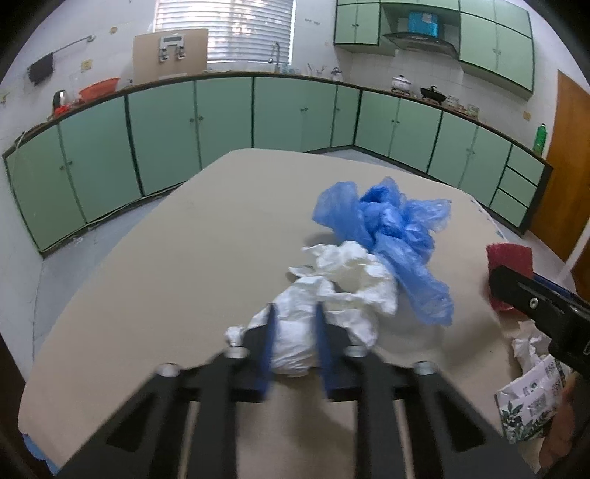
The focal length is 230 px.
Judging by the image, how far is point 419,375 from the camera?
0.06 metres

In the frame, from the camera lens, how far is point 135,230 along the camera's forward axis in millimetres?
216

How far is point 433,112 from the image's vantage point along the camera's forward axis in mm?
1497

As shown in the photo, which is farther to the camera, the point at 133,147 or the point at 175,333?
the point at 133,147

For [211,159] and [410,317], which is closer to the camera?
[410,317]

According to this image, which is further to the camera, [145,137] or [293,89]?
[293,89]

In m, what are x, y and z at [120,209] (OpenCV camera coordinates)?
(-1.104, -0.260, 1.092)

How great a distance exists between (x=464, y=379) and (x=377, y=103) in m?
2.50

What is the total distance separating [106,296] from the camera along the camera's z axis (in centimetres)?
14.4

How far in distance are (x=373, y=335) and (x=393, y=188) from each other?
4.59 inches

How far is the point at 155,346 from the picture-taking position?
0.399ft

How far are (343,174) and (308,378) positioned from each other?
31.7 cm

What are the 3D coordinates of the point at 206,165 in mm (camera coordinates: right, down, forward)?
(-607, -586, 1388)

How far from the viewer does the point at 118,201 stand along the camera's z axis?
1060 millimetres

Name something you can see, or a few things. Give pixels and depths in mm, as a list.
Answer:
- beige table (166, 276): 169 mm
- blue plastic bag (387, 228): 155 mm
- crumpled white plastic wad (350, 280): 142 mm

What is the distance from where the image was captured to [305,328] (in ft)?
0.36

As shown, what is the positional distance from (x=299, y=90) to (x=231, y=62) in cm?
66.6

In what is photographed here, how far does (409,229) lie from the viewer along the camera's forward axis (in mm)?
151
